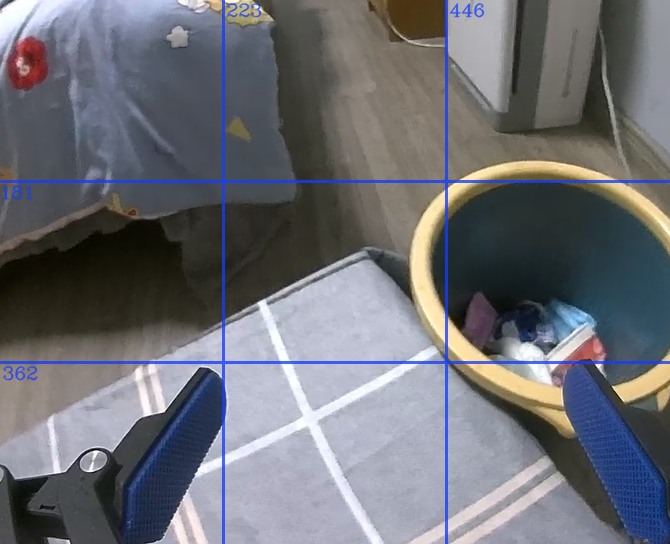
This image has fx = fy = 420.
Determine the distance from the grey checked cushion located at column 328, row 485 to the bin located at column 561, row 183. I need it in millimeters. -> 346mm
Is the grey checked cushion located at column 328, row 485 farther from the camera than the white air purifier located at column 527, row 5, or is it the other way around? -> That would be the white air purifier.
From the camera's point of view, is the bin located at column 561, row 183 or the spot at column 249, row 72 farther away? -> It would be the spot at column 249, row 72.
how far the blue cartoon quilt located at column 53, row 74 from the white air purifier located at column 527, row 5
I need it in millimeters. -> Looks like 798mm.
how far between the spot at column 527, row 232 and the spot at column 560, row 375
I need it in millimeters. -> My estimate is 170mm.
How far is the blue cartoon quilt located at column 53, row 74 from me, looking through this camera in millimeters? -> The blue cartoon quilt located at column 53, row 74 sits about 419mm away.
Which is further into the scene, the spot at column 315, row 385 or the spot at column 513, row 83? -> Looks like the spot at column 513, row 83.
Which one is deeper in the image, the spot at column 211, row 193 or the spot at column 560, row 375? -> The spot at column 211, row 193, by depth.
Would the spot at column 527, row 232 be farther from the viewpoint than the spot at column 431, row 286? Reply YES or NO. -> YES
